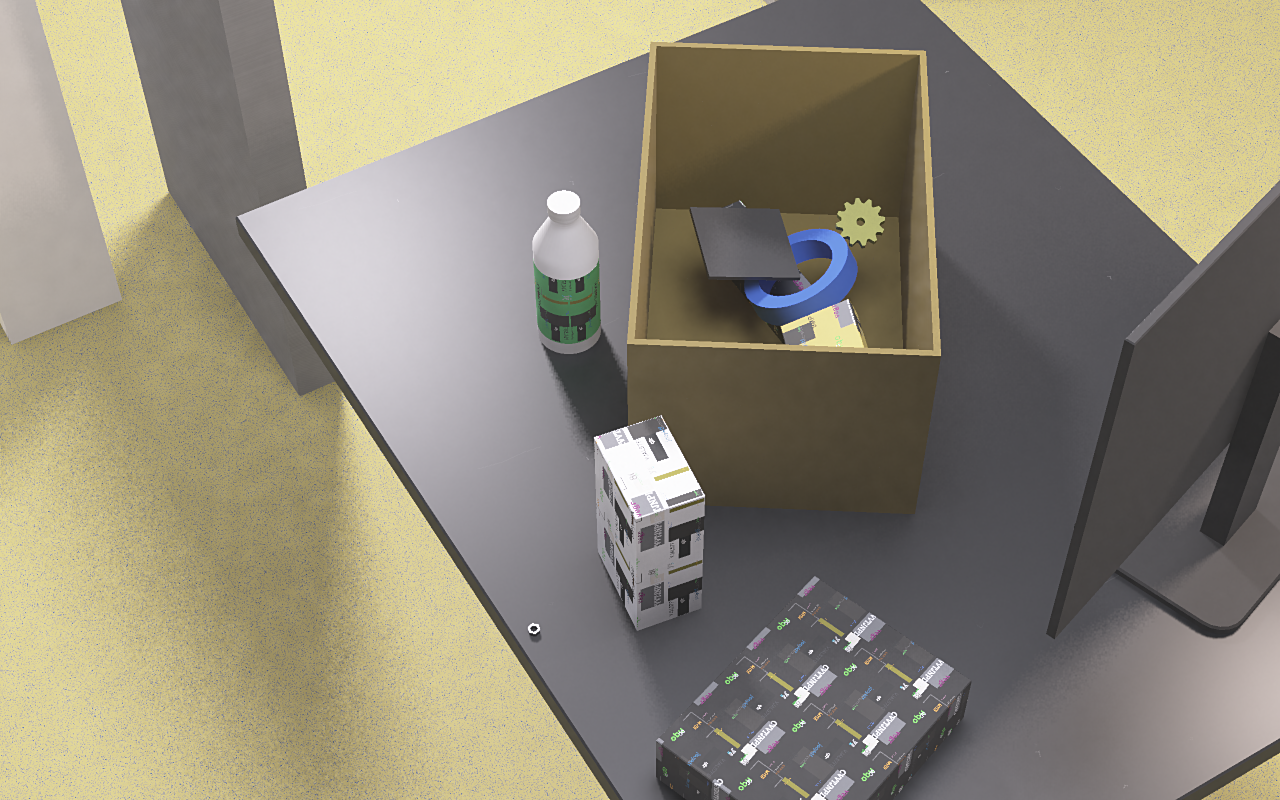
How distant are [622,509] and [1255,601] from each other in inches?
22.29

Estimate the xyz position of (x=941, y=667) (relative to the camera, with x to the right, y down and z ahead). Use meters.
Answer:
(0.248, 0.220, 1.714)

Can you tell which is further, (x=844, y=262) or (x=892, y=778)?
(x=844, y=262)

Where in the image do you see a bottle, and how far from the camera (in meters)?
(567, 277), 1.928 meters

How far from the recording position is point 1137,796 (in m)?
1.705

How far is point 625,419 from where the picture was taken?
77.17 inches

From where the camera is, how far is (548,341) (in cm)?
200.8

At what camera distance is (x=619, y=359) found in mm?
2008

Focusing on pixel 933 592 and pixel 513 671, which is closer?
pixel 933 592

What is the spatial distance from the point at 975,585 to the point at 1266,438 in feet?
0.920

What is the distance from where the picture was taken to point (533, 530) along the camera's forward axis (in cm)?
187.8

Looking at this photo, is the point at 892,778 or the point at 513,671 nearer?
the point at 892,778

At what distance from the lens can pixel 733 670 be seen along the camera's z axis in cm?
171.3

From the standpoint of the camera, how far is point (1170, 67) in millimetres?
3597

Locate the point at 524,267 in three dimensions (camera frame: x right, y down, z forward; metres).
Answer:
(-0.116, -0.133, 2.085)

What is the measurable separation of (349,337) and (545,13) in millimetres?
1784

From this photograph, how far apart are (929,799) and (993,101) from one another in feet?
2.796

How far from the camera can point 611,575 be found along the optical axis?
6.033ft
